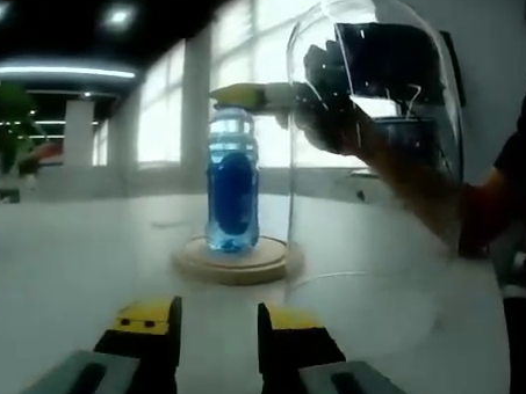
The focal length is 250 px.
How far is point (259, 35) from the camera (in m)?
1.757
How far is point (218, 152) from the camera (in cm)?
29.9
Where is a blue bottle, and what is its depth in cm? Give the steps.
Location: (231, 228)
Opposite edges: (208, 180), (258, 180)
Apparent span = 258 - 208 = 50 px
Real span ~ 6.3 cm
Distance = focal length * real span / apparent span = 250 * 6.3 / 50 = 31.5 cm
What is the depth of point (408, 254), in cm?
31.0
